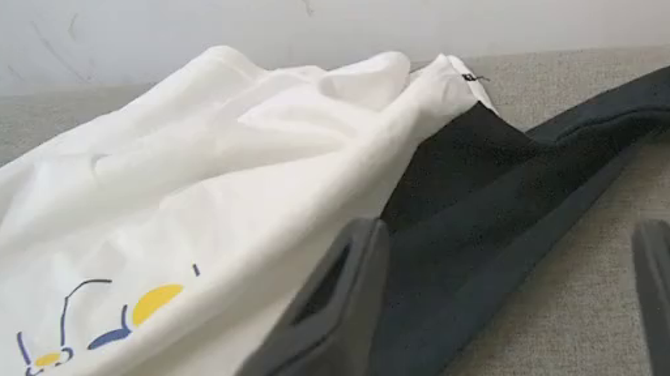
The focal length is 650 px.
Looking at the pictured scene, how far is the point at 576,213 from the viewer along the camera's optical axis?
0.838 ft

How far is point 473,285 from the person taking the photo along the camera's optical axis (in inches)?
9.70

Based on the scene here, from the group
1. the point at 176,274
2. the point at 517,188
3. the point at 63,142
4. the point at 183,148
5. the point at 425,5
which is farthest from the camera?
the point at 425,5

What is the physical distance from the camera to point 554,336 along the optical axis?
232mm

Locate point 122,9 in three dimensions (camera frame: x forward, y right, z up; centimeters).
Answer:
(63.8, -18.7, 16.2)

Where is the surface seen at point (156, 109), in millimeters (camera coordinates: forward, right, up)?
(438, -107, 50)

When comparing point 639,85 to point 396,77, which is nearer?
point 639,85

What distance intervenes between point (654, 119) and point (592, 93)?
0.258 ft

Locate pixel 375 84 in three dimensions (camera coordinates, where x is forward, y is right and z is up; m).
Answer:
(0.367, 0.022, 0.058)

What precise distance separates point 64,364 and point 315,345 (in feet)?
0.702

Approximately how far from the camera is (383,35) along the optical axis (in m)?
0.571

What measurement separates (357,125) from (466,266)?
0.349 feet

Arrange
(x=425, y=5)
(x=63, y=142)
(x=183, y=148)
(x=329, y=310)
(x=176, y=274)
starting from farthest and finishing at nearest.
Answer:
(x=425, y=5) > (x=63, y=142) > (x=183, y=148) > (x=176, y=274) > (x=329, y=310)

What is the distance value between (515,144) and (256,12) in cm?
37.8

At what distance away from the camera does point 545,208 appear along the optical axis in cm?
26.4

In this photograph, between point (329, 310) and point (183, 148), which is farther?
point (183, 148)

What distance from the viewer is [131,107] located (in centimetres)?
44.4

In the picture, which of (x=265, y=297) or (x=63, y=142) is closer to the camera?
(x=265, y=297)

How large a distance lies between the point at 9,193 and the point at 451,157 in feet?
0.750

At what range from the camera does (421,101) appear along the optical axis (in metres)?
0.266

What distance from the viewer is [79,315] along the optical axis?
31.0 cm

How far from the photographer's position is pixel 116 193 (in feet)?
1.166

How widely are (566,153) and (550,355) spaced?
9.3cm
